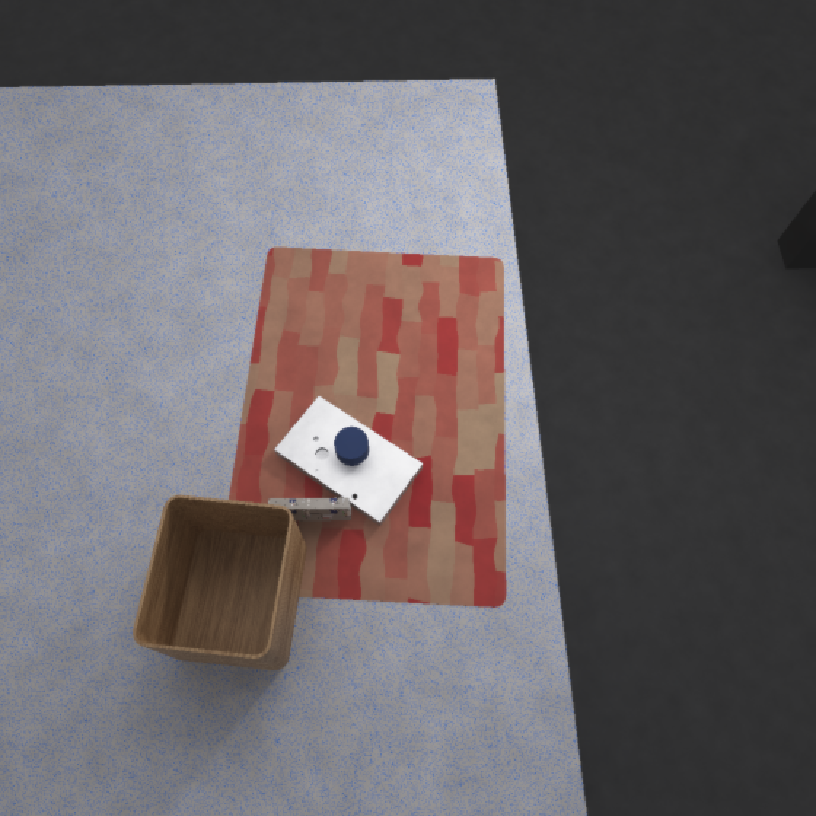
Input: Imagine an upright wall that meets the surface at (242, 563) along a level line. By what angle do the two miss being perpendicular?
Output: 0°
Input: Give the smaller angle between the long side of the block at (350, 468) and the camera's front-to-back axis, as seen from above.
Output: 57°
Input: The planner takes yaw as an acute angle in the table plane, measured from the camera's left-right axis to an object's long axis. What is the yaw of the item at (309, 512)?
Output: 1°
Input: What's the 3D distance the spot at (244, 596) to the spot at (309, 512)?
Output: 158 mm
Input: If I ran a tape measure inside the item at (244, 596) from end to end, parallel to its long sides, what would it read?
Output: 188 mm
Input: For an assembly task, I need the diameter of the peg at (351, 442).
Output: 54 mm
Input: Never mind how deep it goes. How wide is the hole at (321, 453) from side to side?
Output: 22 mm
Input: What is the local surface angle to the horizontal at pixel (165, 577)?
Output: 90°
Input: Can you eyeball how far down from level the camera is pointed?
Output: 65°
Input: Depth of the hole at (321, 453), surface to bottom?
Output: 10 mm
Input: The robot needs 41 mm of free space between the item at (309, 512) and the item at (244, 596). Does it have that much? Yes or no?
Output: no
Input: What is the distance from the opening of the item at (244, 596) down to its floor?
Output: 165 mm
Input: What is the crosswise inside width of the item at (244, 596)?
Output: 166 mm
